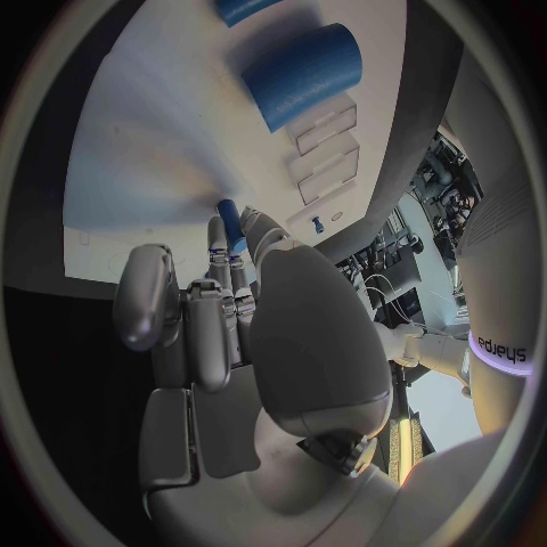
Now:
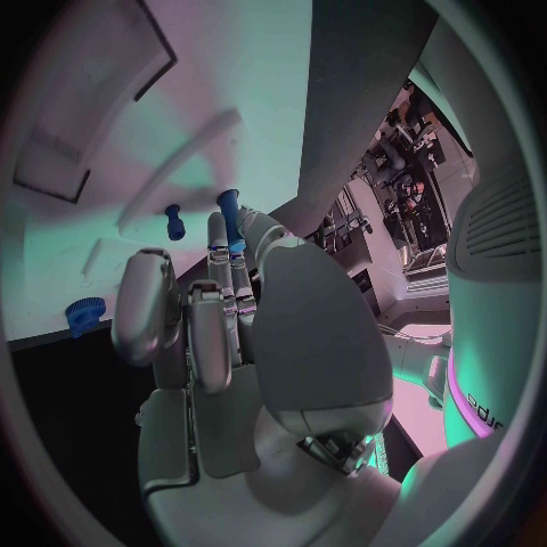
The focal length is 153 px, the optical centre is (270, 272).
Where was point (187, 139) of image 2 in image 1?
[333, 189]
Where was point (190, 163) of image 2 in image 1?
[332, 199]
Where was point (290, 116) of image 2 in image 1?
[370, 179]
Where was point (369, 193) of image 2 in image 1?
[419, 209]
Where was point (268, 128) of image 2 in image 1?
[360, 185]
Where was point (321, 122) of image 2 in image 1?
[382, 178]
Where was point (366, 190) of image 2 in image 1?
[415, 207]
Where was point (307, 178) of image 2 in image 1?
[371, 205]
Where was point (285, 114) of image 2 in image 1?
[368, 179]
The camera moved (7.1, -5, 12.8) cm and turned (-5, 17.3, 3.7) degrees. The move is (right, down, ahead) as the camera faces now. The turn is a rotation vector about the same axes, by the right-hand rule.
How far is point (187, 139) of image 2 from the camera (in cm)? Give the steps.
Same point in image 1: (333, 189)
Lens distortion: too large to triangulate
Estimated depth ≈ 6.8 cm
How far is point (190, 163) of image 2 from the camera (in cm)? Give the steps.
Same point in image 1: (332, 199)
Lens distortion: too large to triangulate
Estimated depth ≈ 7.9 cm
